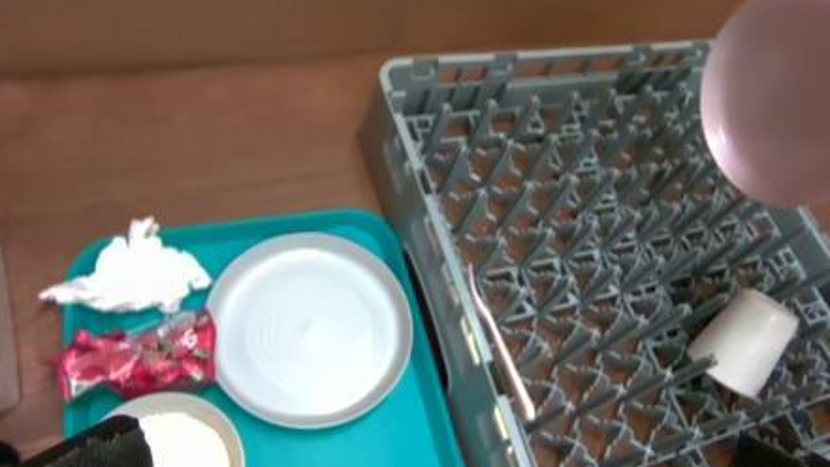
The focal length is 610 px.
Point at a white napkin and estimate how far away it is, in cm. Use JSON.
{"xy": [147, 275], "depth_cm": 52.3}
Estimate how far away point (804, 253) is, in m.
0.734
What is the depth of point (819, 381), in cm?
66.1
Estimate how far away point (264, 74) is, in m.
0.712
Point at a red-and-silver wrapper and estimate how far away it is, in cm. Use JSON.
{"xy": [160, 360], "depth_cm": 48.5}
